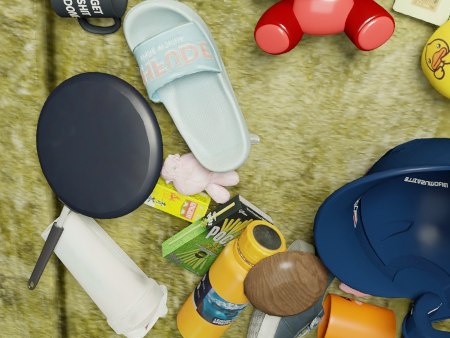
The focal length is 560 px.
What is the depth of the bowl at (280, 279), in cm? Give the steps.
Edges: (243, 283), (327, 283)
Actual span ≈ 11.1 cm
Apparent span = 327 - 243 = 84 px
Depth = focal length * actual span / apparent span = 560 * 11.1 / 84 = 74.0 cm
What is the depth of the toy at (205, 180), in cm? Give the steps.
Edges: (162, 166), (230, 193)
Actual span ≈ 10.3 cm
Apparent span = sqrt((230 - 162)^2 + (193 - 166)^2) = 73 px
Depth = focal length * actual span / apparent span = 560 * 10.3 / 73 = 79.0 cm
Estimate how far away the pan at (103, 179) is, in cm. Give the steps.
Edges: (117, 77), (30, 289)
Actual span ≈ 31.5 cm
Apparent span = sqrt((117 - 30)^2 + (289 - 77)^2) = 229 px
Depth = focal length * actual span / apparent span = 560 * 31.5 / 229 = 77.0 cm
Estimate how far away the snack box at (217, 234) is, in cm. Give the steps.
Edges: (175, 264), (254, 205)
Actual span ≈ 14.5 cm
Apparent span = sqrt((254 - 175)^2 + (264 - 205)^2) = 99 px
Depth = focal length * actual span / apparent span = 560 * 14.5 / 99 = 82.0 cm
